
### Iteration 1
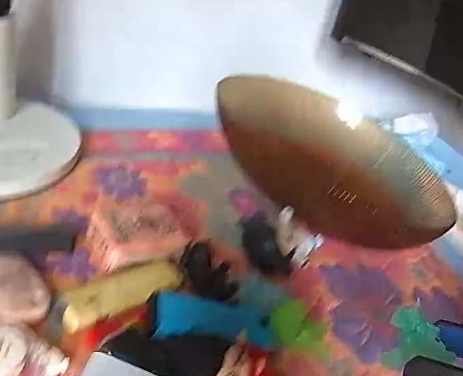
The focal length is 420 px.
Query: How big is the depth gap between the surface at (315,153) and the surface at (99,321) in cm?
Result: 31.1
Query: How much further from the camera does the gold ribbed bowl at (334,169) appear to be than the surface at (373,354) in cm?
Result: 23.7
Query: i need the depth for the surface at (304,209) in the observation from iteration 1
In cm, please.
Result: 32.7
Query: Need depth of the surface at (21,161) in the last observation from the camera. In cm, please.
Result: 30.0

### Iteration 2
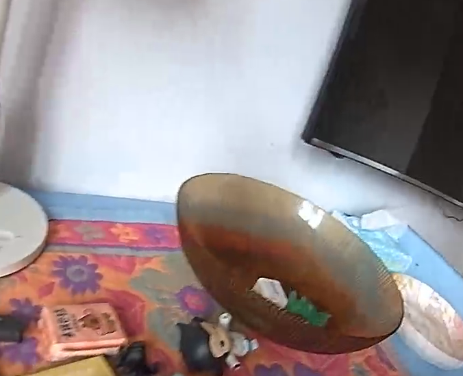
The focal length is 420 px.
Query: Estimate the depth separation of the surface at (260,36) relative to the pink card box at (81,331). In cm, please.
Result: 25.0
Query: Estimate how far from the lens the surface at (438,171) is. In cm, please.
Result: 66.3
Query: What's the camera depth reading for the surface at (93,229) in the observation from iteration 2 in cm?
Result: 42.2
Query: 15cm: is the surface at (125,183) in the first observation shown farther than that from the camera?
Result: Yes

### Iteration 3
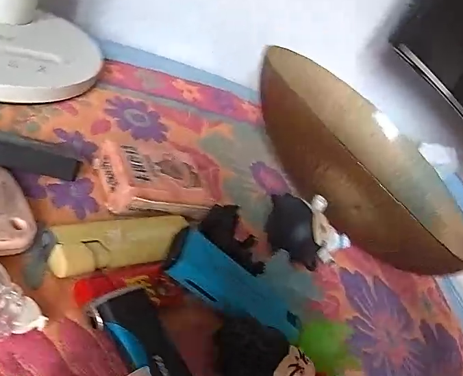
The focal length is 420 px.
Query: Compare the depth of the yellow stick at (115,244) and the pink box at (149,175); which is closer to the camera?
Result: yellow stick
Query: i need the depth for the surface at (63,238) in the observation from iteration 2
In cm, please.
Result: 38.8
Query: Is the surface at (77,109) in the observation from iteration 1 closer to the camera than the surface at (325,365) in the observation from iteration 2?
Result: No

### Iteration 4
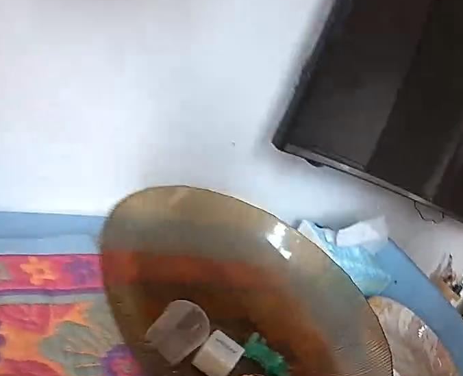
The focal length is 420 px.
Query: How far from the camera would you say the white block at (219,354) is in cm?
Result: 30.1
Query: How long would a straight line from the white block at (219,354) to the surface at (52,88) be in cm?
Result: 26.7
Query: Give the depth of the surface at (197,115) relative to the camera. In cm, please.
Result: 45.0
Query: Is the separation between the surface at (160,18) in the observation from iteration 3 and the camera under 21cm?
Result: No
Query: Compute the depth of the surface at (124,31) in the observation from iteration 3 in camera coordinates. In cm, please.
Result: 41.4
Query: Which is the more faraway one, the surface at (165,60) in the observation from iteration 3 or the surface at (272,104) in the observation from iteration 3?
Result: surface at (165,60) in the observation from iteration 3
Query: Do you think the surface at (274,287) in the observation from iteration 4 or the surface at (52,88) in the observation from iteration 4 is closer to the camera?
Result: surface at (52,88) in the observation from iteration 4
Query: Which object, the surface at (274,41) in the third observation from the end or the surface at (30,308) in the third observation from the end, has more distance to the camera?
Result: surface at (274,41) in the third observation from the end
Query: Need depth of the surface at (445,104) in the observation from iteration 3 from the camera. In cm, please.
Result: 68.0
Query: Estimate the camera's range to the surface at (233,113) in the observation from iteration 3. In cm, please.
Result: 39.1
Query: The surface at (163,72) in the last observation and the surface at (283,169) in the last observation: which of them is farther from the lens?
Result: surface at (283,169) in the last observation
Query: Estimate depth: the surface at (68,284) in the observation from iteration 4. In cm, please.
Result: 31.6
